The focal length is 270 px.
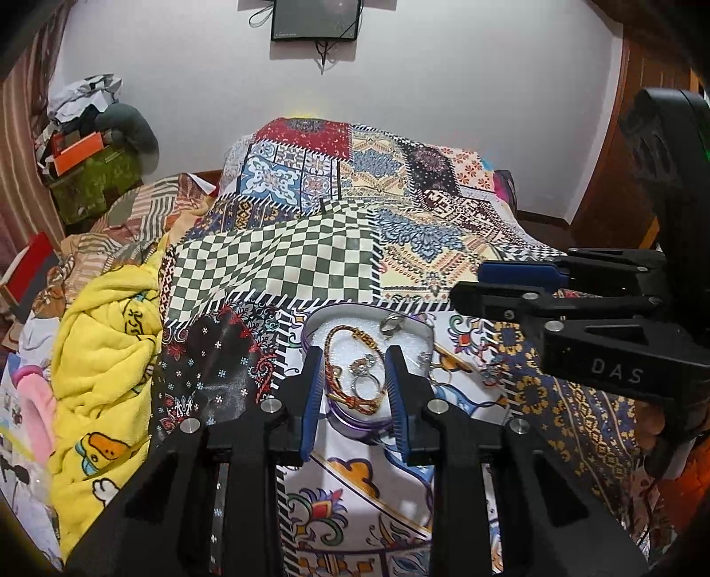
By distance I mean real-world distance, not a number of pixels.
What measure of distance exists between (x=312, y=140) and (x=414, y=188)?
0.905 feet

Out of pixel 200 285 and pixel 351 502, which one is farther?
pixel 200 285

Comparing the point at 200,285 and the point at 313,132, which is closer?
the point at 200,285

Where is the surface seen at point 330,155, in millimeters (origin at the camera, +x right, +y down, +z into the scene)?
(-61, -313, 601)

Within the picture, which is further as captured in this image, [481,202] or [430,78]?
[430,78]

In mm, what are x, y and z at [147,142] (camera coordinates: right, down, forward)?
(-1140, -782, 1002)

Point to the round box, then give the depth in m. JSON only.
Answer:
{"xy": [411, 326], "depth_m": 0.214}

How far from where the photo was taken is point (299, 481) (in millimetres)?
146

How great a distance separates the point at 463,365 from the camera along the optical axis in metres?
0.222

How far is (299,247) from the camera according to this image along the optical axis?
26.7 centimetres

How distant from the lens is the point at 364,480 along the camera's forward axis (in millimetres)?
145

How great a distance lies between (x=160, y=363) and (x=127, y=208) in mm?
838

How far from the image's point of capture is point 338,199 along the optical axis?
535 millimetres

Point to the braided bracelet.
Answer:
[334, 373]

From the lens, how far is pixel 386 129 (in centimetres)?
128.8

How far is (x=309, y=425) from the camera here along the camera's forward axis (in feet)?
0.255

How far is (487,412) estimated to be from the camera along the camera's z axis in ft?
0.627

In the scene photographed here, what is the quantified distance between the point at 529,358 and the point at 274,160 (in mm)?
572

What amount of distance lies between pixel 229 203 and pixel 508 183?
1550 mm
